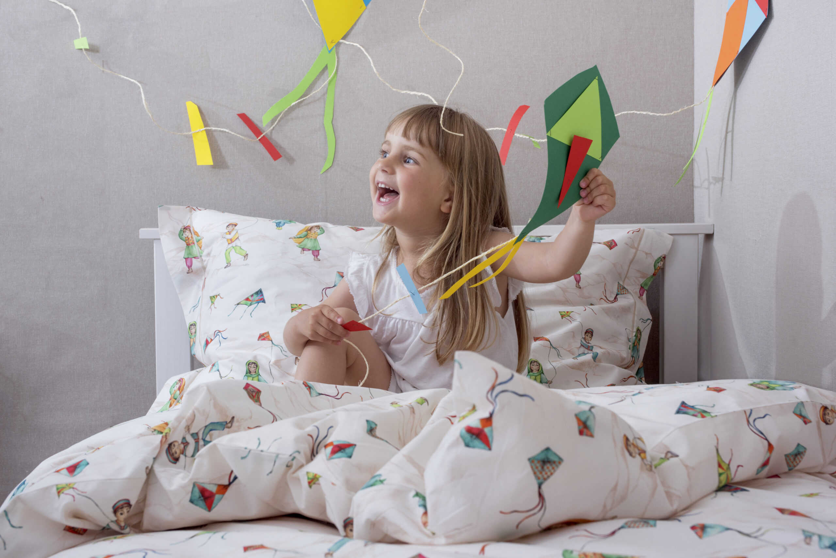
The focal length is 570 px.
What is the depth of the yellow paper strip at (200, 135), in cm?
139.2
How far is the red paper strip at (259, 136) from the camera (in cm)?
138.8
